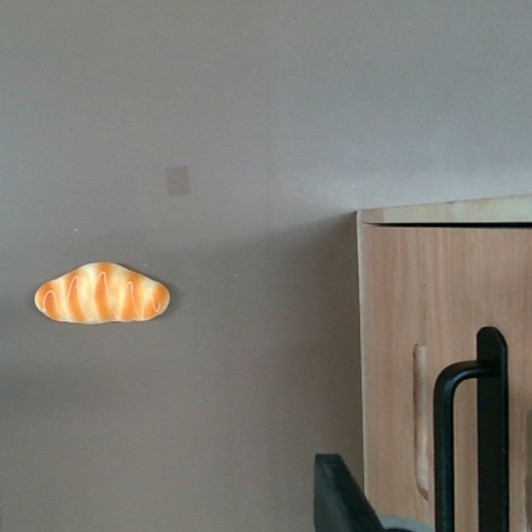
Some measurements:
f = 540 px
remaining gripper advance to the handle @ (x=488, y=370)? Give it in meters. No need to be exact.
0.14 m forward.
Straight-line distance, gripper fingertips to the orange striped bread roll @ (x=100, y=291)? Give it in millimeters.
It measures 379 mm.
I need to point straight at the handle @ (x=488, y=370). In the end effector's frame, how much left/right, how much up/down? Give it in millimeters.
Go 181 mm to the right and 29 mm down.
